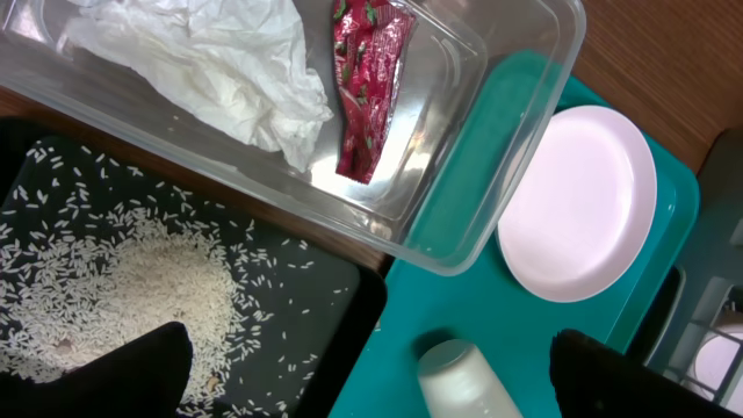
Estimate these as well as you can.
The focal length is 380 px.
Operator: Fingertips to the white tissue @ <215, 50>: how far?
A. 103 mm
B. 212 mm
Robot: B.
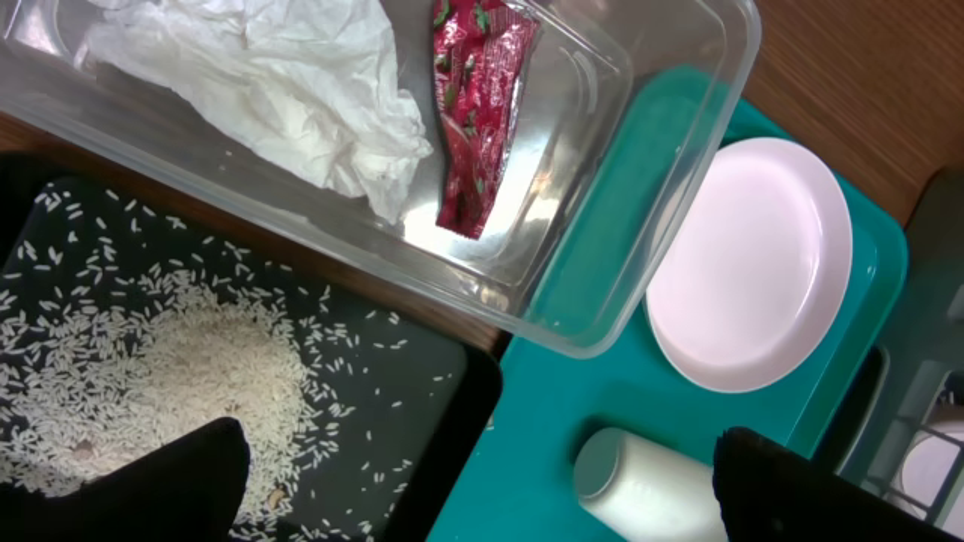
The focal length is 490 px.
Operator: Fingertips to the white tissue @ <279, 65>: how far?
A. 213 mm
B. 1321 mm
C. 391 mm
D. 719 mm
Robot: A.
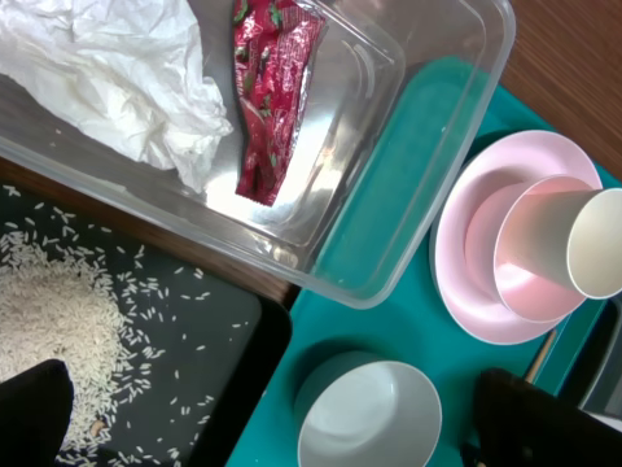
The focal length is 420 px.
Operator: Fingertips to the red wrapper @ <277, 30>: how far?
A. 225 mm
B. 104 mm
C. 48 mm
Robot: A.
